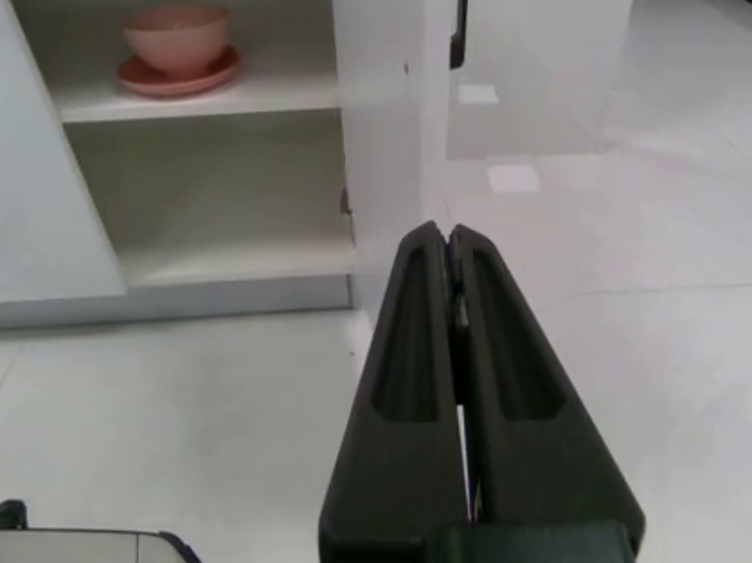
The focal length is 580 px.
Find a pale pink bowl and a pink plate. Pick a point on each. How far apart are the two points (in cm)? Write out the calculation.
Pale pink bowl: pixel (175, 33), depth ~ 73.7 cm
Pink plate: pixel (139, 76), depth ~ 78.3 cm
Difference across the image ~ 7.8 cm
Depth difference = 78.3 - 73.7 = 4.6 cm
Straight-line distance = sqrt(difference across the image**2 + depth difference**2) = sqrt(7.8**2 + 4.6**2) = 9.1 cm
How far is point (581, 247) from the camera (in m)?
1.12
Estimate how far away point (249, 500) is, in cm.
76.3
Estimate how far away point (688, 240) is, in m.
1.13
